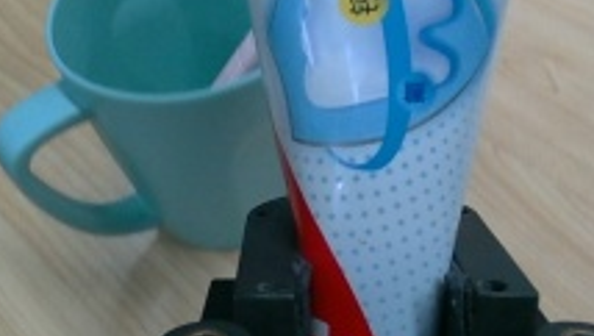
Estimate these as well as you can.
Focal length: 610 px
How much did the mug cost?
I can't tell the mug's price from the photo.

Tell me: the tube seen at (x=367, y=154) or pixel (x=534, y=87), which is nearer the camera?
The tube seen at (x=367, y=154).

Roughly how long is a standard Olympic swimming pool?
50 metres

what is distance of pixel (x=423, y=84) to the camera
Around 0.071 m.

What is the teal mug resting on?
The teal mug is resting on a light wood-grain surface.

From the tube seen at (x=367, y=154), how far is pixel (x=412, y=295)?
Around 0.020 m.

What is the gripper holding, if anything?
It is holding a white tube with blue and red markings between its black jaws.

